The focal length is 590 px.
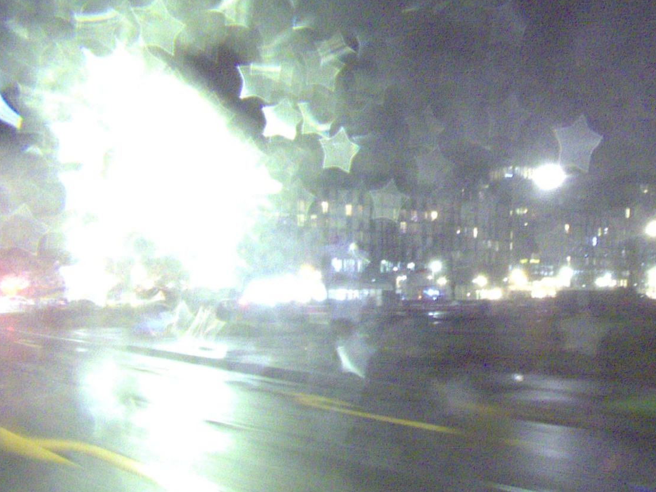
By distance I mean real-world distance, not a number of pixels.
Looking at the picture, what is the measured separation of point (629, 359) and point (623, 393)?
63cm

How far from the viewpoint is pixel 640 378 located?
9367 mm

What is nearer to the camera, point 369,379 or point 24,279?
point 369,379

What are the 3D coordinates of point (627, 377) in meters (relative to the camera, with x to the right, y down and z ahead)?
(5.06, 2.15, 9.48)

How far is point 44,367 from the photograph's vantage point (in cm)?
1345

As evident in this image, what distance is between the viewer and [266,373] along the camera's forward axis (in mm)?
11248

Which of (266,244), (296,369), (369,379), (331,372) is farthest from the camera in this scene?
(266,244)

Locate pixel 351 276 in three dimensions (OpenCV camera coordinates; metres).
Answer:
(3.17, 3.88, 77.14)

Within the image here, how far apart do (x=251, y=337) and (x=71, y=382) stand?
11977 millimetres

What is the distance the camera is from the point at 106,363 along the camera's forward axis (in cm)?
1435

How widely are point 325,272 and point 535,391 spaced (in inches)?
2551

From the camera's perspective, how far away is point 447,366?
12.2 metres

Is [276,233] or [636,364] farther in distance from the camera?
[276,233]

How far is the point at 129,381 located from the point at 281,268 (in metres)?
62.4

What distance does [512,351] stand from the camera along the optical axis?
11.8 metres

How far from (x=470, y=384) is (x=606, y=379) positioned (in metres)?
3.15

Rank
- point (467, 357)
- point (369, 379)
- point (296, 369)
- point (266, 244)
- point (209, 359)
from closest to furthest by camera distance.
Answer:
point (369, 379), point (296, 369), point (467, 357), point (209, 359), point (266, 244)

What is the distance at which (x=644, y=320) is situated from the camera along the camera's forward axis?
2759cm

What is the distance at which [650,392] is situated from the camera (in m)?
8.06

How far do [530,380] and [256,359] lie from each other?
6284 millimetres

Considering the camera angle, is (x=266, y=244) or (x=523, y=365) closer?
(x=523, y=365)

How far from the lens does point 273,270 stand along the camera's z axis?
71.8 metres

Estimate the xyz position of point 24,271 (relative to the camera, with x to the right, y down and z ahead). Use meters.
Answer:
(-18.17, 1.60, 37.54)
